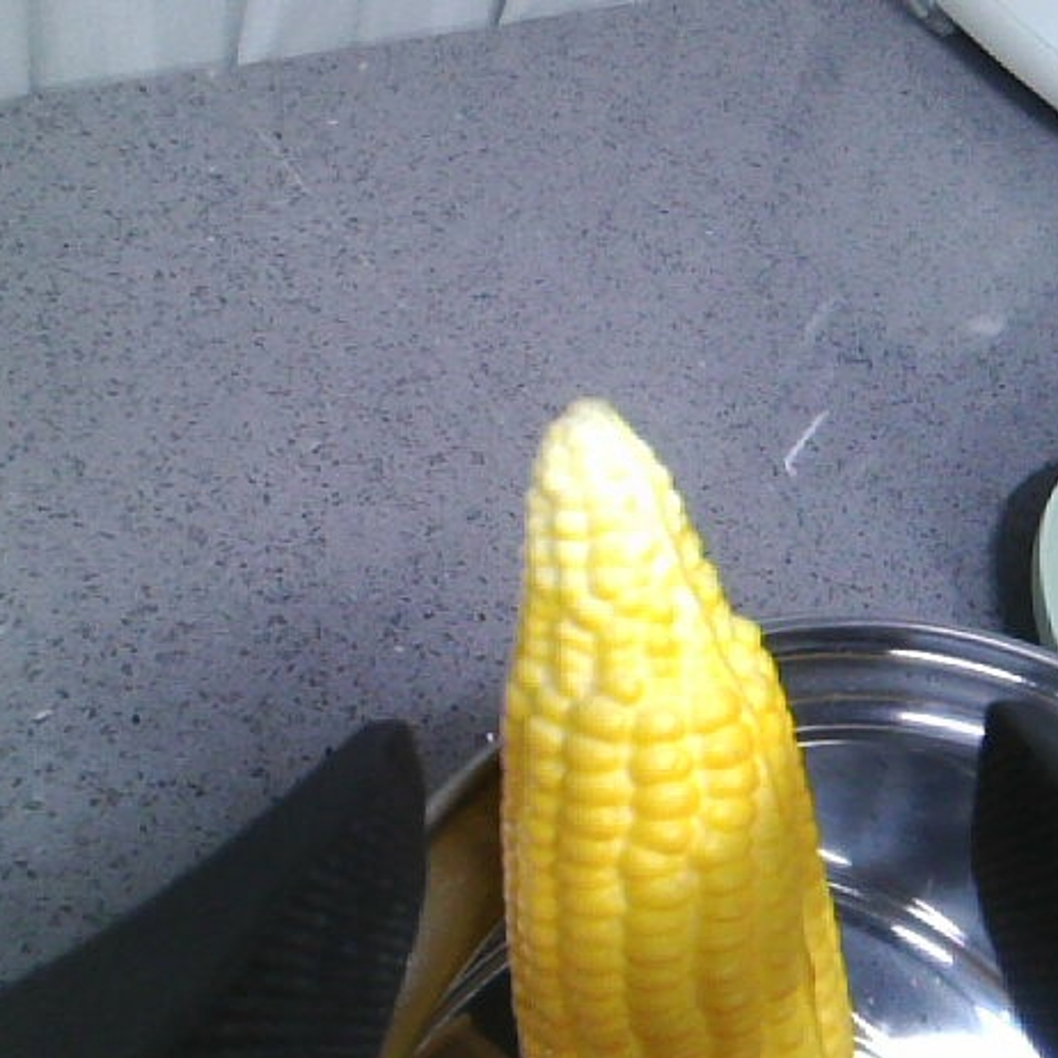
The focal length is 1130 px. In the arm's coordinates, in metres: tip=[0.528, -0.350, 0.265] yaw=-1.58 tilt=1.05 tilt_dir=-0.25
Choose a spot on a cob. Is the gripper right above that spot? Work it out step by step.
Cob: at (658, 802)
Spot straight below the gripper: (627, 844)
Gap right in the image ≈ 0.002 m
Gap up in the image ≈ 0.004 m
Image right, in the arm's axes = (cos(yaw), sin(yaw)) = (cos(-1.58), sin(-1.58)) = (-0.009, -1.000)
Image up, in the arm's axes = (-sin(yaw), cos(yaw)) = (1.000, -0.009)
Move = gap right × image right + gap up × image up = 0.002 × (-0.009, -1.000) + 0.004 × (1.000, -0.009) = (0.004, -0.002) m
Target = tip + move = (0.528, -0.350) + (0.004, -0.002) = (0.532, -0.352) m
Distance to move = √(0.004² + (-0.002)²) = 0.004 m
Lined up (within 0.02 m)? 0.004 < 0.02, so yes
